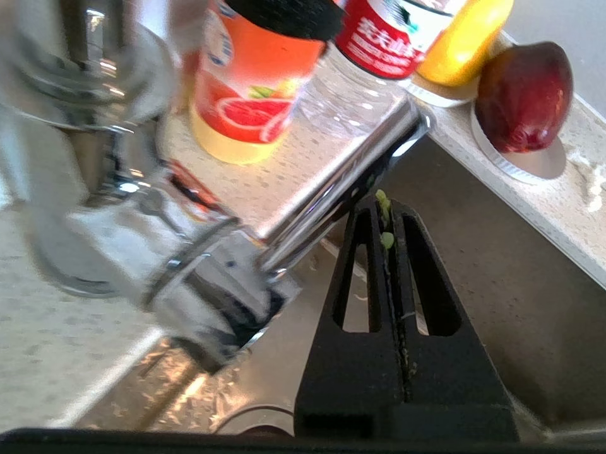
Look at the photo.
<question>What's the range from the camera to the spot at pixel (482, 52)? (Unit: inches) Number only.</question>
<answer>13.6</answer>
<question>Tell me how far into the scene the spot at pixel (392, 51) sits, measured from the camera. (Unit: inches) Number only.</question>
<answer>9.2</answer>
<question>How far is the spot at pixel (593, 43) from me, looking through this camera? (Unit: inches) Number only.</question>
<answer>14.0</answer>
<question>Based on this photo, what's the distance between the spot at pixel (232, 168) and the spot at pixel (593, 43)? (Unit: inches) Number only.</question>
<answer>14.0</answer>
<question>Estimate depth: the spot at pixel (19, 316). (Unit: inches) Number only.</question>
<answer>7.3</answer>
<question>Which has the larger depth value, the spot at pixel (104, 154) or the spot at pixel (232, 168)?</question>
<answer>spot at pixel (232, 168)</answer>
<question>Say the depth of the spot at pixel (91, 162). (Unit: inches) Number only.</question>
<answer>5.2</answer>
